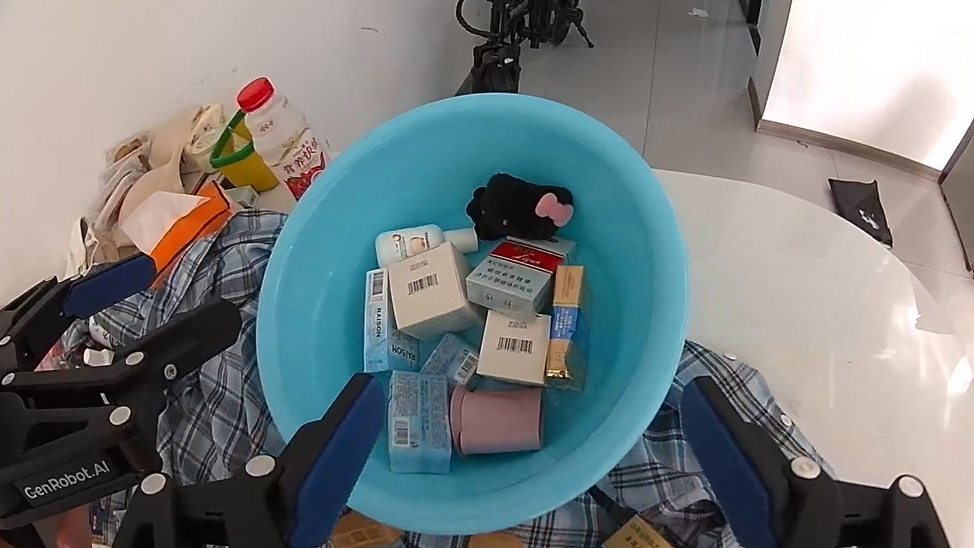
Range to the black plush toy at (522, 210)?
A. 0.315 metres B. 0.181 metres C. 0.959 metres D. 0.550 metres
A
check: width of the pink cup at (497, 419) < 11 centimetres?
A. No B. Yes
B
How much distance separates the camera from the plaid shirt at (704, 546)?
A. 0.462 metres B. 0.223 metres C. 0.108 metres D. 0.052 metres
B
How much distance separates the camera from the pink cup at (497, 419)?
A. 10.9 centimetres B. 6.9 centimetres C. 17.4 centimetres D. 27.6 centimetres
D
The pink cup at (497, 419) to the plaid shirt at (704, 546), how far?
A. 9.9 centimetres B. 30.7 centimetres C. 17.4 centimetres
C
